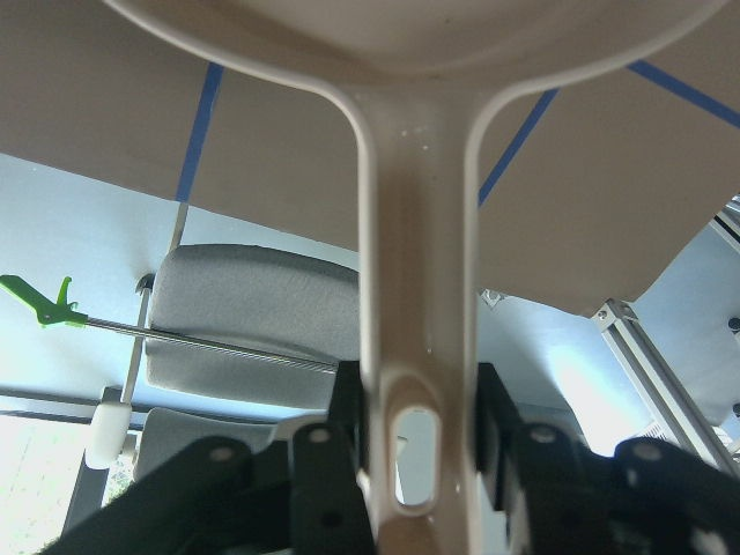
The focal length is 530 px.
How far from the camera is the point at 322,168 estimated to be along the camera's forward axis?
46.1 cm

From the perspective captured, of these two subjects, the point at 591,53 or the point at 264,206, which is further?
the point at 264,206

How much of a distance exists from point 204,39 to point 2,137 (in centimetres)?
35.1

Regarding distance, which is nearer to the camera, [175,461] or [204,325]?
[175,461]

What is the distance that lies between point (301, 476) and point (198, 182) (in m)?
0.397

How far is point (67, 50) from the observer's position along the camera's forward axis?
36.5 centimetres

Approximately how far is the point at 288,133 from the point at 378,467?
1.133 feet

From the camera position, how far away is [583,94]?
442 millimetres

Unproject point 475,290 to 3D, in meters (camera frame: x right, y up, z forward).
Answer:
(0.027, -0.004, 0.143)

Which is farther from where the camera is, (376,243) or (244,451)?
(376,243)

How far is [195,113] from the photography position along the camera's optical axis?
0.407 metres

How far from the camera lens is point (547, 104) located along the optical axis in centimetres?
44.5

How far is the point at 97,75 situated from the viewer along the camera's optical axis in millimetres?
379

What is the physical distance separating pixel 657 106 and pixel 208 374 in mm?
1037

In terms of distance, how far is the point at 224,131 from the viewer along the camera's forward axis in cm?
42.1

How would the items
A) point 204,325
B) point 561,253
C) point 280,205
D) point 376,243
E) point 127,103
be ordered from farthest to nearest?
point 204,325 > point 561,253 > point 280,205 > point 127,103 > point 376,243

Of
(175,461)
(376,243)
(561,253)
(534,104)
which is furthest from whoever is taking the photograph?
(561,253)

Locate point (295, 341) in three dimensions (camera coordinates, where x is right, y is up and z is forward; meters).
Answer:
(-0.174, -0.143, 1.167)

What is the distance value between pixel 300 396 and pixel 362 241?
1.214 meters

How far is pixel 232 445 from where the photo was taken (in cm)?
10.4

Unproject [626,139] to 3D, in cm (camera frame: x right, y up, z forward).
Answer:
(22.5, 12.3, 47.8)

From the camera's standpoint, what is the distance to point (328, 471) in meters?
0.096

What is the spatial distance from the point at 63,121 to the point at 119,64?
6.9 centimetres
